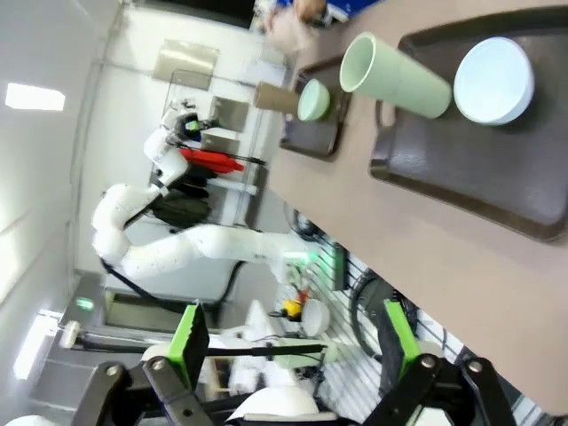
**What's the depth to the blue bowl @ [493, 79]? Answer in metres. No need to be exact.**
The distance between the lens and the blue bowl @ [493, 79] is 0.3m.

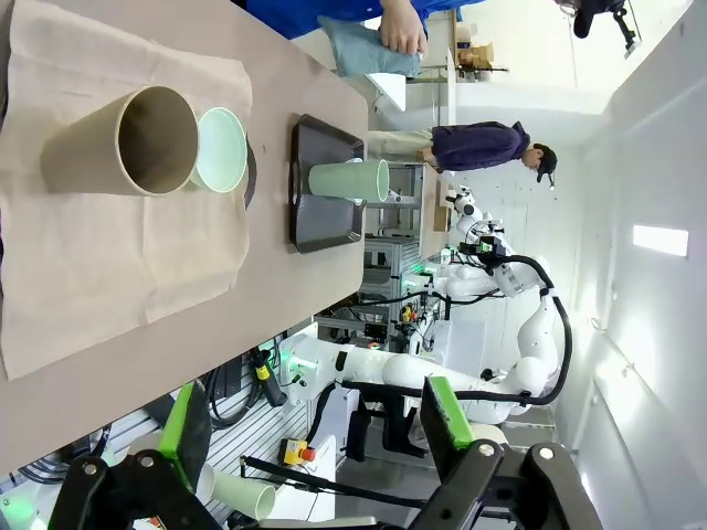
**What's the depth to the point at [228, 169]? Answer in metres. No need to be exact.**
The distance between the lens and the point at [228, 169] is 0.5m.

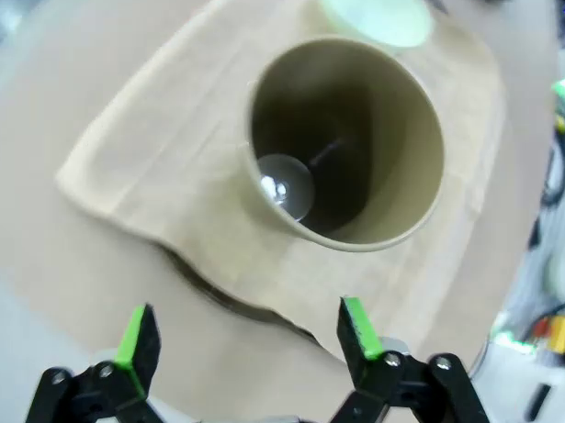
**What's the depth to the cup @ [343, 153]? Answer in metres. No need to be exact.**
The distance between the lens and the cup @ [343, 153] is 0.2m.

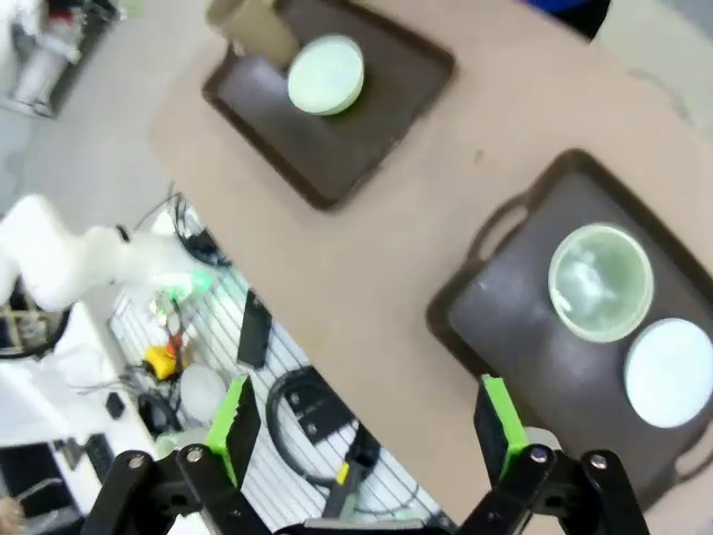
**What's the depth to the point at [95, 73]? Answer in metres. No need to be exact.**
The distance between the lens and the point at [95, 73] is 2.5m.

